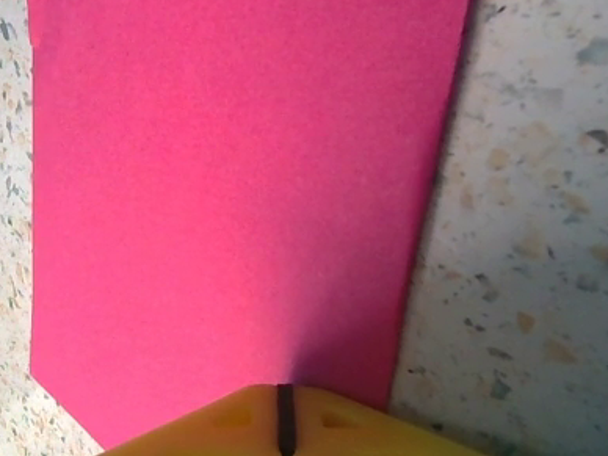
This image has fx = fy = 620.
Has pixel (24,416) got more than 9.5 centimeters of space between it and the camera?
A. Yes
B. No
A.
